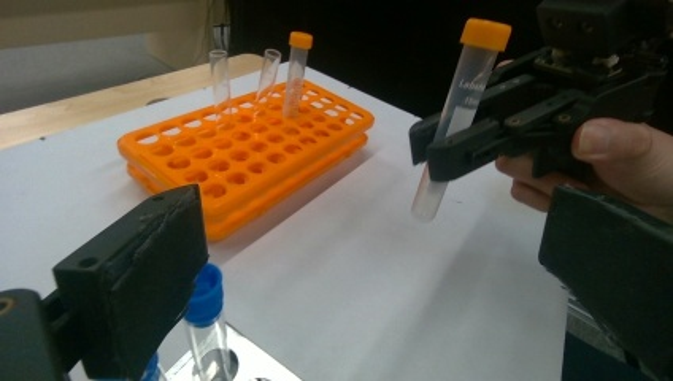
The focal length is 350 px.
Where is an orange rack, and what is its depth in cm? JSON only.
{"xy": [251, 154], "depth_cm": 30.5}
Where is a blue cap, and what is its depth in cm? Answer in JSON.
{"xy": [207, 300], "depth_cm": 10.5}
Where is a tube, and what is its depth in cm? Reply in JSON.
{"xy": [484, 37], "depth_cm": 15.8}
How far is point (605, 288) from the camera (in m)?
0.074
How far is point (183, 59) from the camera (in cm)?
190.5
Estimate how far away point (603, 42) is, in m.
0.171
